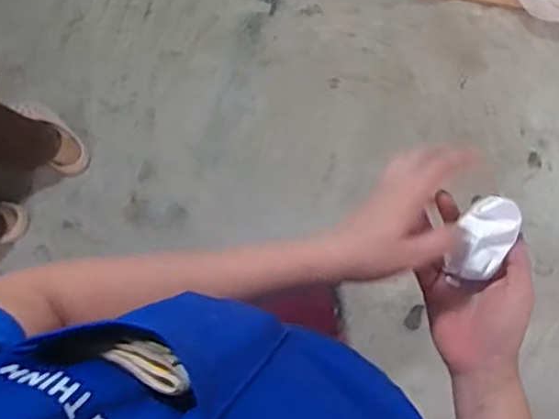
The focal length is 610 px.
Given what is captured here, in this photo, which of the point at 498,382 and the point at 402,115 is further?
the point at 402,115

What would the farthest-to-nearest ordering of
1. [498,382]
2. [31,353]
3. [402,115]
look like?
[402,115] > [498,382] > [31,353]

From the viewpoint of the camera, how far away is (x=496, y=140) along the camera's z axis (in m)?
1.420

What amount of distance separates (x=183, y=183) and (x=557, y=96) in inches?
37.18

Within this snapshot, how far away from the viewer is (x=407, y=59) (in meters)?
1.505

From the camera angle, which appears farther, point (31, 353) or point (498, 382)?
point (498, 382)

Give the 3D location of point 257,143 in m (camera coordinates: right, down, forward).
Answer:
(-0.051, -0.164, 1.498)

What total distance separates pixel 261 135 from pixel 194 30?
349mm

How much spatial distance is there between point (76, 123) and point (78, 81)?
0.401 ft

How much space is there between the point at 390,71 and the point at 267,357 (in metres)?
1.300

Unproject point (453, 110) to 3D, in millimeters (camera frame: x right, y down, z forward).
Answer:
(428, -243, 1447)

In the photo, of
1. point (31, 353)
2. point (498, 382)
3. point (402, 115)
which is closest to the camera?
point (31, 353)

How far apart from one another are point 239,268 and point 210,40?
1250mm

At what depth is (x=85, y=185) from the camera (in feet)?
4.953

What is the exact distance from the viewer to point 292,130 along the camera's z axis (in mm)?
1485

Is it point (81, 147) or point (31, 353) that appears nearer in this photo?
point (31, 353)

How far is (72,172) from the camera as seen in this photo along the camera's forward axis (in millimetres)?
1504

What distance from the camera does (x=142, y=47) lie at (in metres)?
1.599

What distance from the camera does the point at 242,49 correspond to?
1.563m

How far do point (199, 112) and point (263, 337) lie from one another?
1252 millimetres

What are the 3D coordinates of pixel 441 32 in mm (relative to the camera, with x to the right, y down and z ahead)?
(418, -458, 1505)

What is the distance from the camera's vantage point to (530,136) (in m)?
1.415

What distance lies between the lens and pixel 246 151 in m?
1.501
